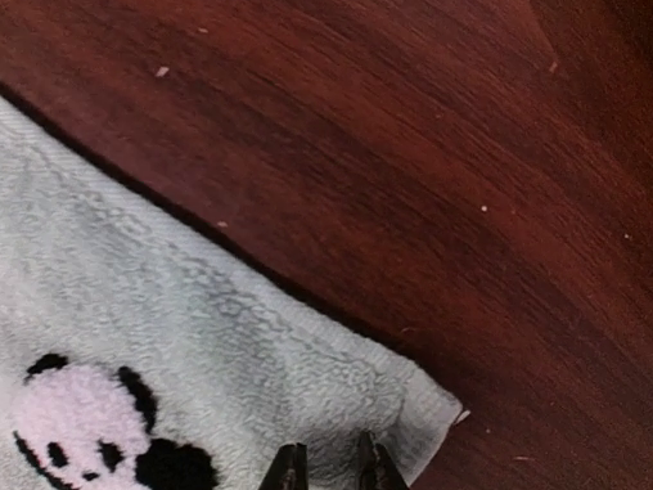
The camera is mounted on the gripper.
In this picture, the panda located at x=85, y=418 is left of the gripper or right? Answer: left
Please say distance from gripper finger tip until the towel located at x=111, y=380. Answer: ~57 millimeters
